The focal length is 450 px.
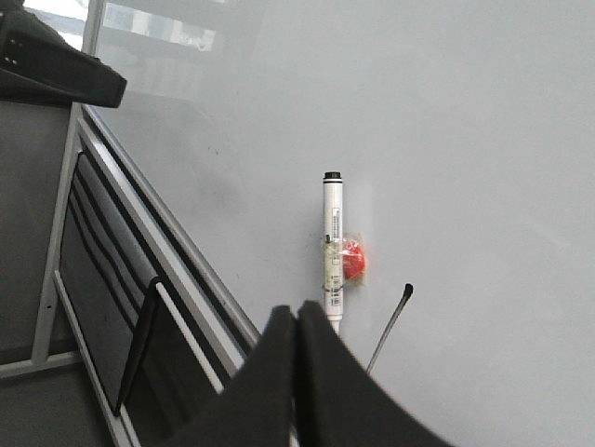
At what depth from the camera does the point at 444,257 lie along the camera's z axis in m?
0.30

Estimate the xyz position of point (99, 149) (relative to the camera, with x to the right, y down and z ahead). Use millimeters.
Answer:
(-349, -111, 795)

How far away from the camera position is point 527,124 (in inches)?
10.36

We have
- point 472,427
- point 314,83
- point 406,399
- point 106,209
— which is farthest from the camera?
point 106,209

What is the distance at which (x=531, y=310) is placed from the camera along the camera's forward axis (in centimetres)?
26.4

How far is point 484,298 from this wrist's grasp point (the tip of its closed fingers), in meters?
0.20

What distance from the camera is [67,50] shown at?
0.29m

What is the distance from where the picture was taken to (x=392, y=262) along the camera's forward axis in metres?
0.34

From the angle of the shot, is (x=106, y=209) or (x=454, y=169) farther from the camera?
(x=106, y=209)

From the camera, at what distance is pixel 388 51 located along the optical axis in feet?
1.10

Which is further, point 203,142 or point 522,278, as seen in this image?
point 203,142

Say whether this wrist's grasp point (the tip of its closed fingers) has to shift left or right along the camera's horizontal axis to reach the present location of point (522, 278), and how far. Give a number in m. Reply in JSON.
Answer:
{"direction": "right", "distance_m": 0.128}

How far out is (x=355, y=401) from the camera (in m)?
0.07

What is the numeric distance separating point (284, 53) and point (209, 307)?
300mm

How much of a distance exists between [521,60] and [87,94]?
0.26 metres

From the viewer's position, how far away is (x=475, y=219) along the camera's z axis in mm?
287

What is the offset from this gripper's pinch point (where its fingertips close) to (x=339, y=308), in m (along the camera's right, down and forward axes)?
(0.030, 0.043, 0.241)

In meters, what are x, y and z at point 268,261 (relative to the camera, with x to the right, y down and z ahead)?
(-0.032, 0.047, 0.448)

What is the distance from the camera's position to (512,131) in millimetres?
269

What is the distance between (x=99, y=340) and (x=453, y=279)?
28.10 inches

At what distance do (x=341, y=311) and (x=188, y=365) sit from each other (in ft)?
1.02

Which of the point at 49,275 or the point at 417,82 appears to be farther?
the point at 49,275

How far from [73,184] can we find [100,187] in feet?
0.54

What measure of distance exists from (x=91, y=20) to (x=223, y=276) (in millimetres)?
573

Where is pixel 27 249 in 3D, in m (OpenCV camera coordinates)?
(-0.605, 0.078, 1.016)

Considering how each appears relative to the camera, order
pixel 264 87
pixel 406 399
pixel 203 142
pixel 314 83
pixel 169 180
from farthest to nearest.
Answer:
1. pixel 169 180
2. pixel 203 142
3. pixel 264 87
4. pixel 314 83
5. pixel 406 399

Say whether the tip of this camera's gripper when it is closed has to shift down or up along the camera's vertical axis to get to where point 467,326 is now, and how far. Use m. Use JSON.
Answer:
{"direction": "down", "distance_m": 0.040}
